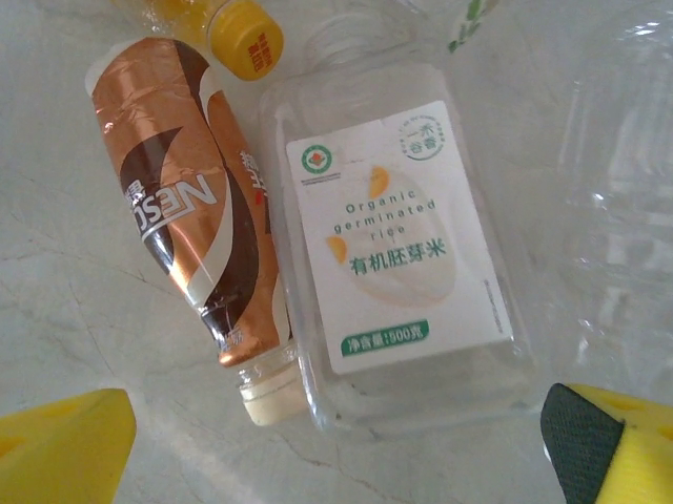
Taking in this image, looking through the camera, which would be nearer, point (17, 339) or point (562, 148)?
point (562, 148)

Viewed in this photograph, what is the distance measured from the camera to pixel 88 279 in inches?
8.70

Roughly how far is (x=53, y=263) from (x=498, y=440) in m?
0.243

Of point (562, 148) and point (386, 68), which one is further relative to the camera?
point (562, 148)

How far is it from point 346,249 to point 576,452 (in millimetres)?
88

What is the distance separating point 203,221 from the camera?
0.510 ft

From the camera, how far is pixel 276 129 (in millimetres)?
159

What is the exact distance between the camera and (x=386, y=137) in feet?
0.492

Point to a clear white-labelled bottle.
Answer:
[404,253]

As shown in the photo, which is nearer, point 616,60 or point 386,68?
point 386,68

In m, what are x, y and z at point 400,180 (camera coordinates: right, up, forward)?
(0.024, 0.026, 0.147)

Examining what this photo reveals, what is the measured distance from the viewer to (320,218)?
14.9 cm

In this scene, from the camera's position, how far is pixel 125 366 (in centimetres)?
21.0

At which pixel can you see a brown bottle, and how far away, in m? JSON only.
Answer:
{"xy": [189, 242], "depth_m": 0.156}

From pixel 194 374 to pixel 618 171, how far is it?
0.220 m

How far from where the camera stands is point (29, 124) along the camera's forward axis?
0.799 ft

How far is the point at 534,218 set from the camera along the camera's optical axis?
18.7cm

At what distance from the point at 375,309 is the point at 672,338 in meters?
0.131

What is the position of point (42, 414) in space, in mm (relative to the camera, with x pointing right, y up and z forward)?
(-55, -31, 78)
